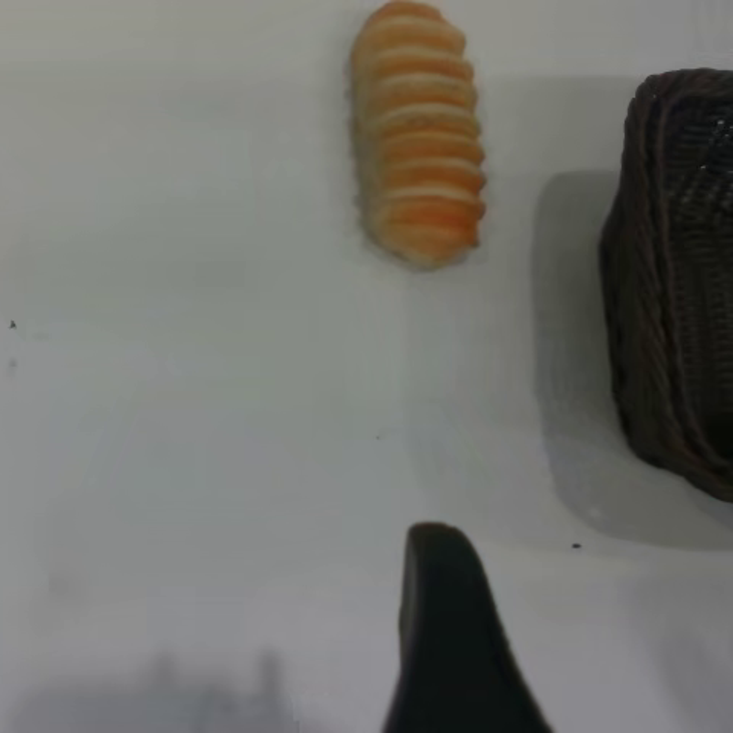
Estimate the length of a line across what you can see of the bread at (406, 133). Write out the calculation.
True size ≈ 6.3 cm
Edges: (356, 140), (479, 125)
Size in the image = √((479 - 356)² + (140 - 125)²) = 124 px
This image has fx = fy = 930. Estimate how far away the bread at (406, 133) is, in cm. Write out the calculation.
Distance from the camera = focal length × true size / size in the image = 930 × 6.3 / 124 = 47.2 cm
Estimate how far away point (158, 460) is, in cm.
45.9
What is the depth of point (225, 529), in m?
0.451
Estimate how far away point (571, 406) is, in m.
0.480
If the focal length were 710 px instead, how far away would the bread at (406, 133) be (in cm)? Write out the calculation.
Distance from the camera = focal length × true size / size in the image = 710 × 6.3 / 124 = 36.1 cm
